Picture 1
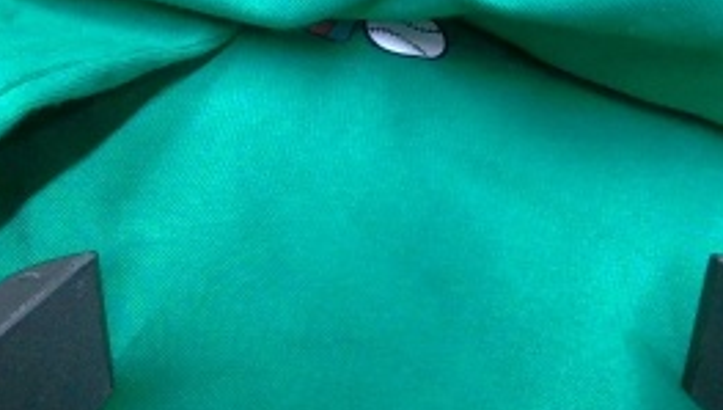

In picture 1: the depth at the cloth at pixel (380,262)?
The camera sees the cloth at pixel (380,262) at a depth of 97 mm.

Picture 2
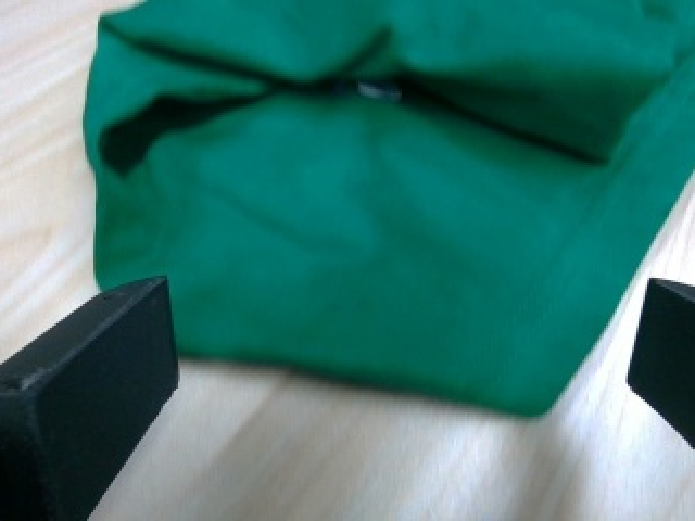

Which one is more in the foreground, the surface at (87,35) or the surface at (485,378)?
Of the surface at (87,35) and the surface at (485,378), the camera is closer to the surface at (485,378).

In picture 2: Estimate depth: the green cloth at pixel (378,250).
The depth at the green cloth at pixel (378,250) is 134 mm.

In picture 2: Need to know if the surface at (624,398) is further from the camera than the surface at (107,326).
yes

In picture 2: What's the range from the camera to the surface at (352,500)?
The distance from the camera to the surface at (352,500) is 104 mm.

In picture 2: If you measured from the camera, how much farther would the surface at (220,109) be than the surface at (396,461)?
The additional distance from the camera to the surface at (220,109), beyond the surface at (396,461), is 38 mm.

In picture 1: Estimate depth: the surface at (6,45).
The surface at (6,45) has a depth from the camera of 103 mm.

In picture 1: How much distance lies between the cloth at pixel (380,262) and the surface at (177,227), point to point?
The surface at (177,227) lies at a distance from the cloth at pixel (380,262) of about 34 mm.

